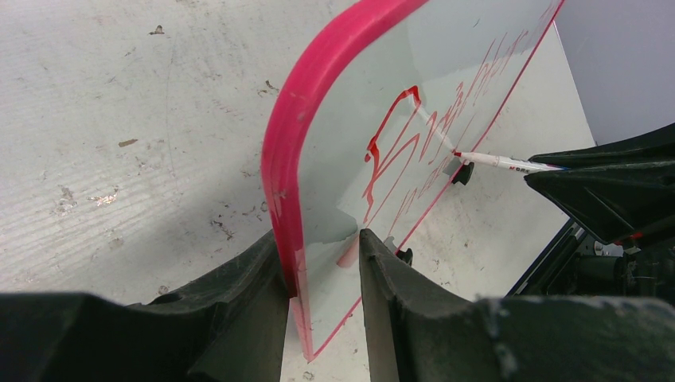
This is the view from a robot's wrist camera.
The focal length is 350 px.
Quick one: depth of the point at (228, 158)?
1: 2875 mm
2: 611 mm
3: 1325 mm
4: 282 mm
4
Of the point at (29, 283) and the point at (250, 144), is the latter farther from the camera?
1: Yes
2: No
1
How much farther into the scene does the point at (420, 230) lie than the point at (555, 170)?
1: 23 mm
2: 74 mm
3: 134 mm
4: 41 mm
3
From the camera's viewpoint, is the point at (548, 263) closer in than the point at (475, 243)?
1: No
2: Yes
1
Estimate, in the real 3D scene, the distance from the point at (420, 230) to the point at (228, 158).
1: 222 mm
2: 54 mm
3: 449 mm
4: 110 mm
1
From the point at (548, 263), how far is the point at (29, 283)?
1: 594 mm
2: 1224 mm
1
